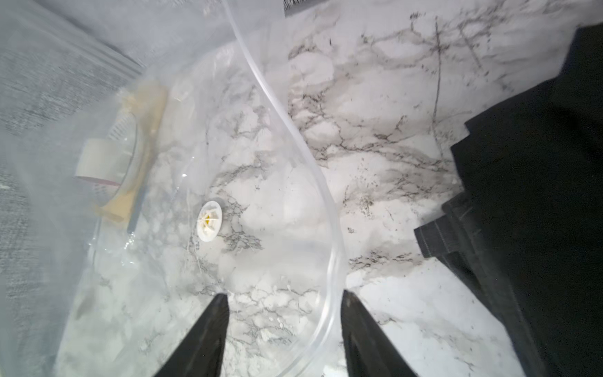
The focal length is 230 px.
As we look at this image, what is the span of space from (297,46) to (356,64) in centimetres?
10.7

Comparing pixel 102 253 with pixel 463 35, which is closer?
pixel 463 35

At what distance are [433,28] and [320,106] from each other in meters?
0.135

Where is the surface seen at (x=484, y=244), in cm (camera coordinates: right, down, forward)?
(11.4, 3.2, 15.7)

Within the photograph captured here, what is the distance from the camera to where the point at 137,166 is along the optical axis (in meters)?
0.460

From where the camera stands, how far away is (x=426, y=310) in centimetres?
19.9

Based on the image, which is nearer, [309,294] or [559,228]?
[559,228]

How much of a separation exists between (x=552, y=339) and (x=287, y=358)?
204mm

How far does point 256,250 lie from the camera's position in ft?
0.971

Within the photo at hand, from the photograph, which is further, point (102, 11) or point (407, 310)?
point (102, 11)

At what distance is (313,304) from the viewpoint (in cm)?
24.6

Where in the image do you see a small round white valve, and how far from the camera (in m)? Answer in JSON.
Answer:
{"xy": [210, 221], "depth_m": 0.345}

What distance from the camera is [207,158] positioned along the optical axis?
1.251 feet

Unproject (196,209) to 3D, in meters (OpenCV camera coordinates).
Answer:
(-0.170, 0.031, 0.366)

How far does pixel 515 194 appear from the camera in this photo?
14.5cm

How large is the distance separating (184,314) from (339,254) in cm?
24.8

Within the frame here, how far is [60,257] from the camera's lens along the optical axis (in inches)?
20.97

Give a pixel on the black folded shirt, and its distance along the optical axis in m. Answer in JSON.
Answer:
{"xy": [554, 190], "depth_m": 0.135}

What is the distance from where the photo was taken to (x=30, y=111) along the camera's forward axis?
0.450 meters
